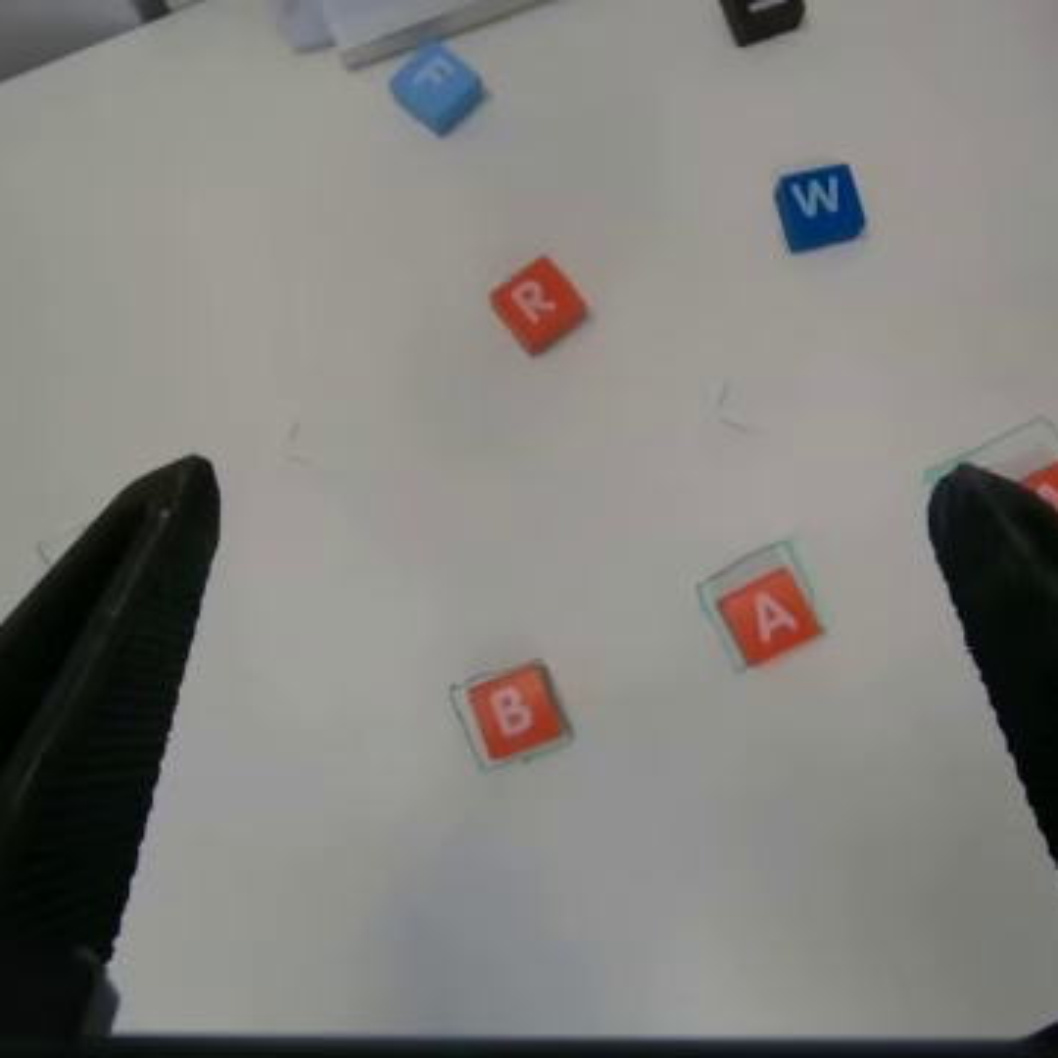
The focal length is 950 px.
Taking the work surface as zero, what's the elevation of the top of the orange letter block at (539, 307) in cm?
1.7cm.
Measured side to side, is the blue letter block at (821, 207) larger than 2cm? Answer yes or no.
Yes.
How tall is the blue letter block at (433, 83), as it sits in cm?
1.8cm.
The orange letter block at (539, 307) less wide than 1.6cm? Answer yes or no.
No.
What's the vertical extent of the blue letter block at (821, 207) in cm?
1.6cm.
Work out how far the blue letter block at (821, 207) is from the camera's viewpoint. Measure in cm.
40.1cm.
